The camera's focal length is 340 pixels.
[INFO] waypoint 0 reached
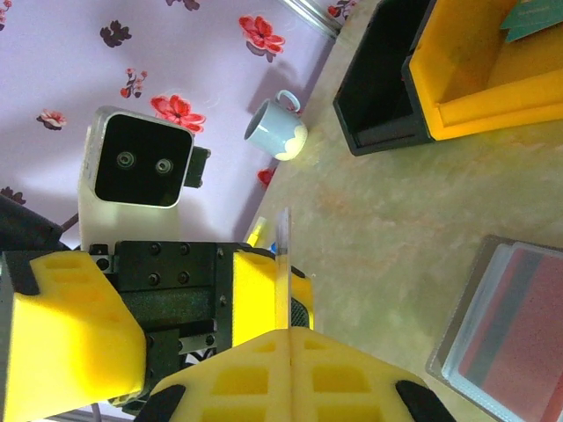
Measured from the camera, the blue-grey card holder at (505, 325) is 0.20 m away.
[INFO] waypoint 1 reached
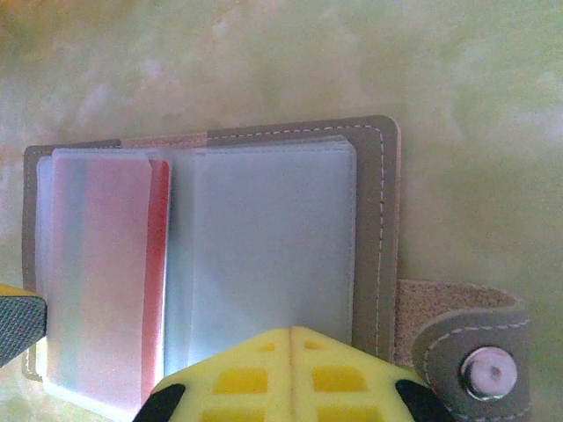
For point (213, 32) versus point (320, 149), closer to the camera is point (320, 149).
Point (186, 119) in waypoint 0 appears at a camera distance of 0.74 m.
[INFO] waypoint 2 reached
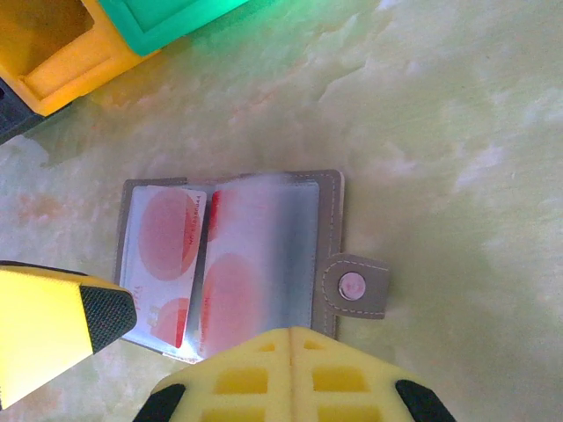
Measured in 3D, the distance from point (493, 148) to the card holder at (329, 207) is 0.07 m.
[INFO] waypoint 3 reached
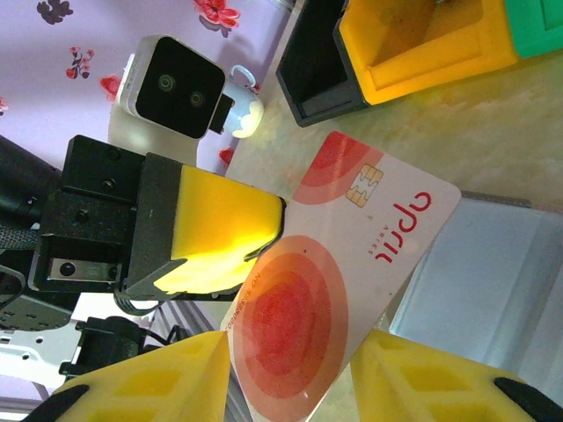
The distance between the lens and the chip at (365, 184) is 0.10 m.
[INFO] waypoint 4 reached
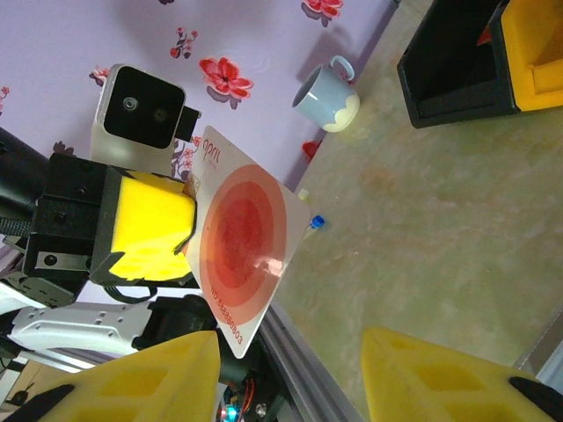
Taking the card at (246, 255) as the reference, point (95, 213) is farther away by 0.08 m.
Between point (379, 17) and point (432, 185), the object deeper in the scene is point (379, 17).
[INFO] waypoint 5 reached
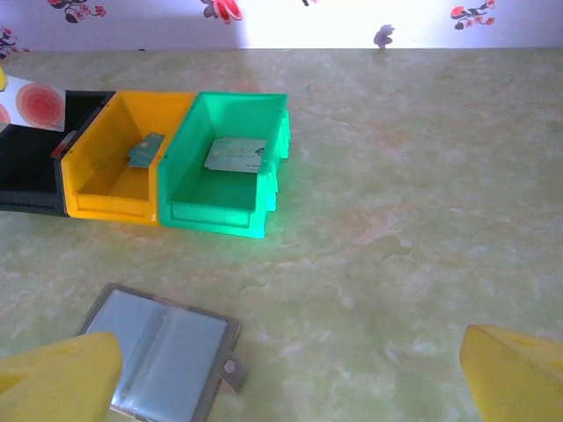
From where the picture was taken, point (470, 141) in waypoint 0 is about 0.30 m away.
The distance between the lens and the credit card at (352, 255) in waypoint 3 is 0.09 m.
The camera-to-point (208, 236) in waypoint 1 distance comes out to 0.10 m.
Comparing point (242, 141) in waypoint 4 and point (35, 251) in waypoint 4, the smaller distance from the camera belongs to point (35, 251) in waypoint 4.
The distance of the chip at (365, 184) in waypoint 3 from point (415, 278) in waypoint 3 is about 0.14 m.
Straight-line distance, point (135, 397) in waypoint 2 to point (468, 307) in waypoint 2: 0.20 m.
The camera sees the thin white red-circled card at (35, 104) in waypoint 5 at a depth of 0.40 m.
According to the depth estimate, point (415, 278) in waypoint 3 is 0.21 m from the camera.
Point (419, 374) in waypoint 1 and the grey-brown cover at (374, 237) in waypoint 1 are 0.03 m apart.
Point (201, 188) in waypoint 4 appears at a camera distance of 0.15 m.
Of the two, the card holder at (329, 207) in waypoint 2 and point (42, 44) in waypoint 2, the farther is point (42, 44) in waypoint 2.
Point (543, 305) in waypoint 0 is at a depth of 0.19 m.
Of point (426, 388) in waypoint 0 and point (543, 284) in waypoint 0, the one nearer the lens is point (426, 388) in waypoint 0.
